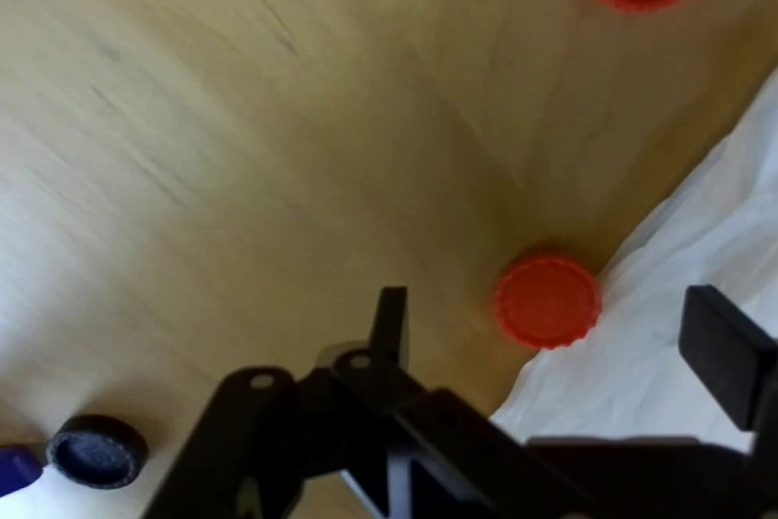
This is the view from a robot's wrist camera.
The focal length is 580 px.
distance from the red disc located at (548, 299) to the black disc located at (97, 452) is roughly 6.6in
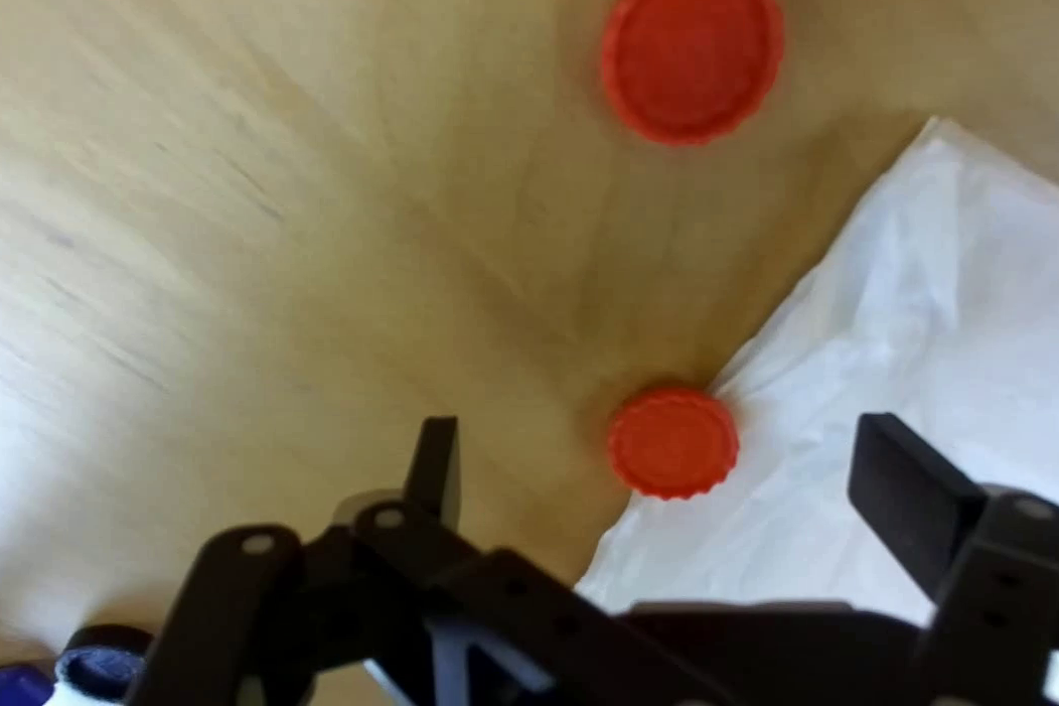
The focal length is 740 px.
distance from the crumpled white napkin located at (1010, 302) to the red disc located at (674, 441) is roughly 3.3in
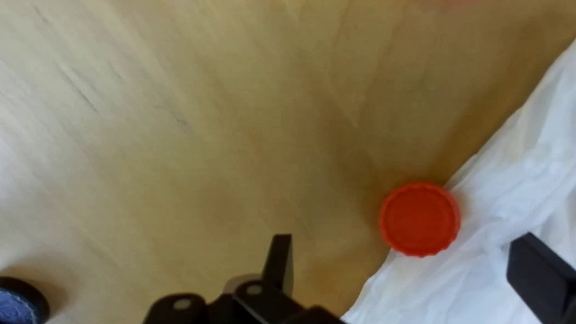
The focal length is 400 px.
distance from the table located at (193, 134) to the red disc located at (420, 219) is roughly 3.7in
